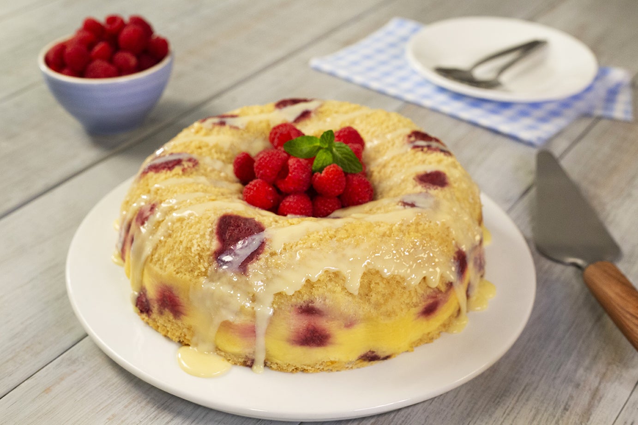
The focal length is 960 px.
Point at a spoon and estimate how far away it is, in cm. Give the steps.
Location: (493, 81)
Edges: (439, 74), (547, 43)
Size in pixels = √((547 - 439)² + (74 - 43)²) = 112 px
Physical size ≈ 11.3 cm
Depth = focal length × physical size / size in pixels = 960 × 11.3 / 112 = 96.9 cm
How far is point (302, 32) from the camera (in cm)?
106.6
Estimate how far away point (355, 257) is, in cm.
62.8
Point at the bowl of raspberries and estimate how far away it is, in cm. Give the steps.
Location: (108, 72)
Edges: (48, 85), (171, 58)
Size in pixels = √((171 - 48)² + (85 - 58)²) = 126 px
Physical size ≈ 11.1 cm
Depth = focal length × physical size / size in pixels = 960 × 11.1 / 126 = 84.6 cm
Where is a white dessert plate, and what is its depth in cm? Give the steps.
Location: (497, 36)
Edges: (407, 43), (597, 70)
Size in pixels = √((597 - 407)² + (70 - 43)²) = 192 px
Physical size ≈ 19.7 cm
Depth = focal length × physical size / size in pixels = 960 × 19.7 / 192 = 98.5 cm
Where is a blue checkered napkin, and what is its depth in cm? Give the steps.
Location: (494, 115)
Edges: (312, 58), (629, 120)
Size in pixels = √((629 - 312)² + (120 - 58)²) = 323 px
Physical size ≈ 32.4 cm
Depth = focal length × physical size / size in pixels = 960 × 32.4 / 323 = 96.3 cm
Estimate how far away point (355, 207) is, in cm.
67.3
